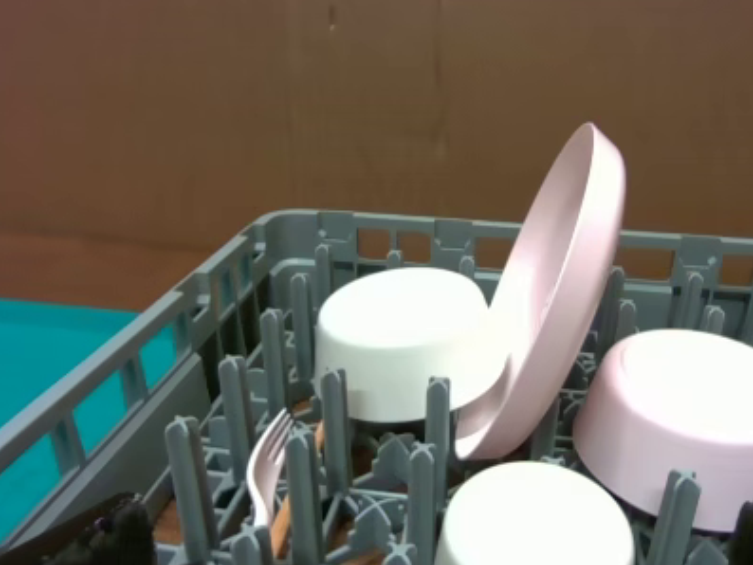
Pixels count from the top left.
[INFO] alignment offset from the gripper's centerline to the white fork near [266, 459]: left: 8.6 centimeters and down: 11.9 centimeters
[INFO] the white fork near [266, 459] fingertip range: 21.9 centimeters
